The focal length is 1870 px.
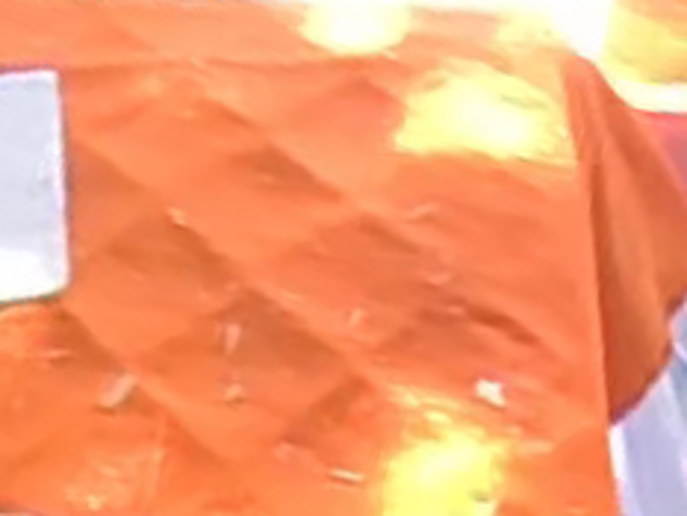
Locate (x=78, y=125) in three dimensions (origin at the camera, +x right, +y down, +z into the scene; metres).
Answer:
(-0.146, -0.074, 1.067)

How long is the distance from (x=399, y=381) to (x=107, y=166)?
22.9 cm

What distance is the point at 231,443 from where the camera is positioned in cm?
86.6

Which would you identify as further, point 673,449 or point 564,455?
point 673,449

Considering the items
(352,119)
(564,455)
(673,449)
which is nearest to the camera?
(564,455)

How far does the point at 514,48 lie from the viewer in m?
1.122

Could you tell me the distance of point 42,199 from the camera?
101.1 cm

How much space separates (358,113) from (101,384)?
26.0cm

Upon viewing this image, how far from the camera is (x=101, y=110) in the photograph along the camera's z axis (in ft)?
3.557

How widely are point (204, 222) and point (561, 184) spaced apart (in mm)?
198

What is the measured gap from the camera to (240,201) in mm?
1007

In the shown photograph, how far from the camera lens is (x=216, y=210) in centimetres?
99.9

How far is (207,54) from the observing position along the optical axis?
113.3cm

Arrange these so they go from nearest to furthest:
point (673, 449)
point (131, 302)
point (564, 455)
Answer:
point (564, 455)
point (131, 302)
point (673, 449)

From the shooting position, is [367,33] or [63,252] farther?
[367,33]

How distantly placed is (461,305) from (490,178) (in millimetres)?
111

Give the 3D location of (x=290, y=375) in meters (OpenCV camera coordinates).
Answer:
(-0.025, 0.056, 0.900)

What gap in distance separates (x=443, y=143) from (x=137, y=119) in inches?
6.78

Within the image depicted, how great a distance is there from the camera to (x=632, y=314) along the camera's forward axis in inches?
46.19

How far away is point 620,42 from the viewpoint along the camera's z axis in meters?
2.151

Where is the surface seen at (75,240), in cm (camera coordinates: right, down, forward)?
(-13.5, -0.9, 97.8)

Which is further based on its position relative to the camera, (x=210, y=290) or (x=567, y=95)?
(x=567, y=95)

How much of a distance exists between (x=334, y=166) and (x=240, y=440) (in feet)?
0.724
